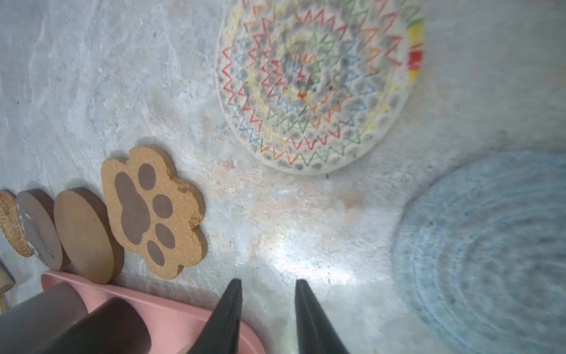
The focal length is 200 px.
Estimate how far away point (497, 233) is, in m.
0.09
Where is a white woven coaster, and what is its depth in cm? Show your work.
Pixel: (318, 83)
Endpoints: (216, 87), (412, 87)
Span in pixels = 412 - 216 = 196 px
Physical span ≈ 10.4 cm
Distance = focal length · physical span / span in pixels = 200 · 10.4 / 196 = 10.6 cm
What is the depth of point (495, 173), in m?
0.08
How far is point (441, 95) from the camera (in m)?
0.09
